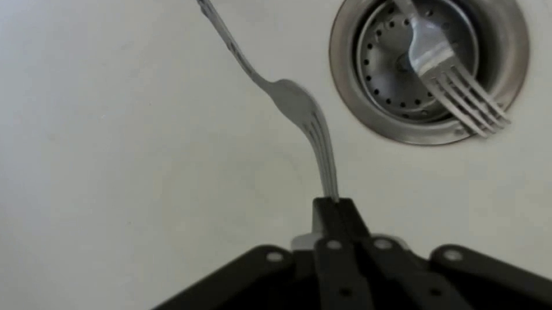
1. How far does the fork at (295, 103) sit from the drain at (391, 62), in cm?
Looks like 6.5 cm.
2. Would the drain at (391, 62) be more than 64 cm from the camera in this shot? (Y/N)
N.
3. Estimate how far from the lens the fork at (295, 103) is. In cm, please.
Close to 25.6 cm.
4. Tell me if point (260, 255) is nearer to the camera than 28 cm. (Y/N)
Y.
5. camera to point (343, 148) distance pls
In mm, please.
Point (343, 148) sits about 252 mm away.
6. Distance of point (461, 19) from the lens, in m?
0.262 m or so.
